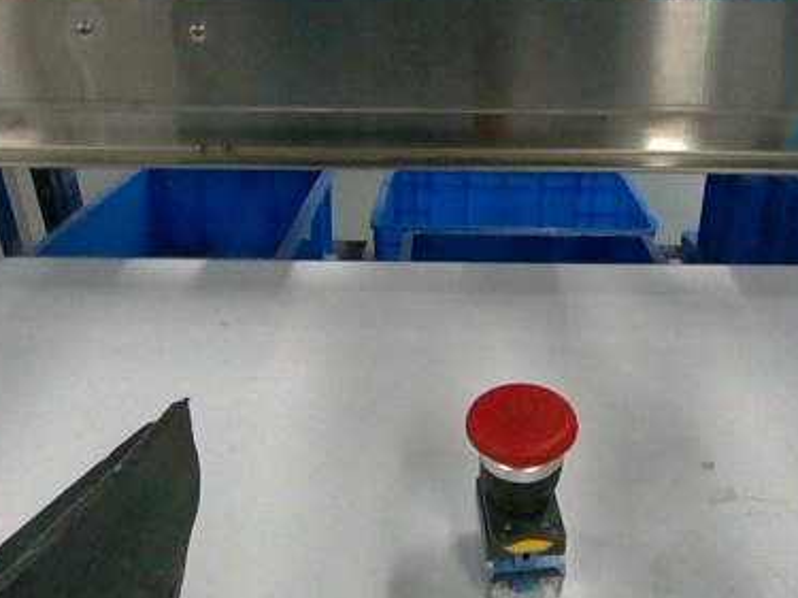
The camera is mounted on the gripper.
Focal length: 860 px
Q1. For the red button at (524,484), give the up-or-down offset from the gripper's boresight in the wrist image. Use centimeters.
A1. 14.4 down

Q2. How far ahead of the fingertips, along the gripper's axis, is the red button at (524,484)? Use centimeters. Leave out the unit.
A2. 13.6

